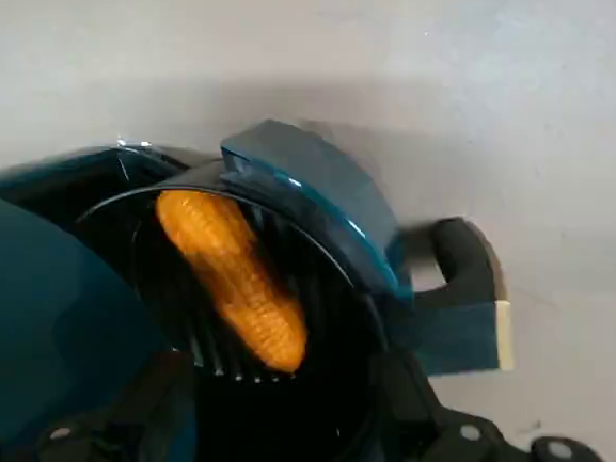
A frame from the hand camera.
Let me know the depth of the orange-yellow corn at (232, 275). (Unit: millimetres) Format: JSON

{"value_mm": 231}

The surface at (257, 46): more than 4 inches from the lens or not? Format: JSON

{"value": true}

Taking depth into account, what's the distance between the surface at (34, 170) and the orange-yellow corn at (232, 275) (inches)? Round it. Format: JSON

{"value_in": 5}

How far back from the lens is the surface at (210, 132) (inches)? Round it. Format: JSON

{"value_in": 12}

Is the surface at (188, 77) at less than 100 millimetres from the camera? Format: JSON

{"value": false}

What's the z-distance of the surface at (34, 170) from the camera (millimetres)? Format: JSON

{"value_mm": 224}

